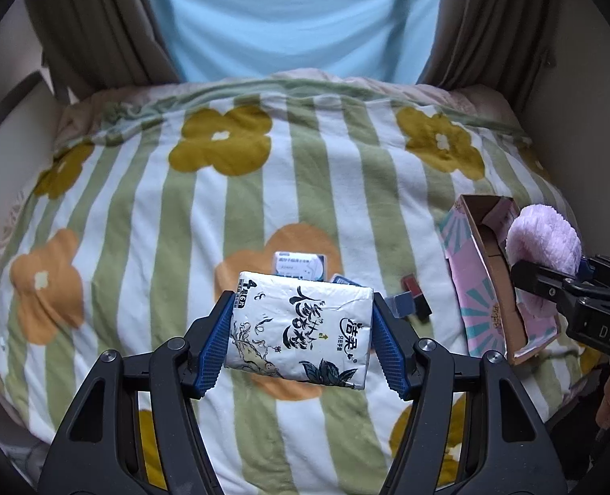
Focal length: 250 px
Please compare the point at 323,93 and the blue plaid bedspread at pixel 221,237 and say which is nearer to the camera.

I can't see the blue plaid bedspread here.

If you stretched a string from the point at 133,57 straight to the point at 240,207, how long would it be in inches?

It comes to 30.8 inches.

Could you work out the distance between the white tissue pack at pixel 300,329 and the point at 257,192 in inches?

15.6 inches or so.

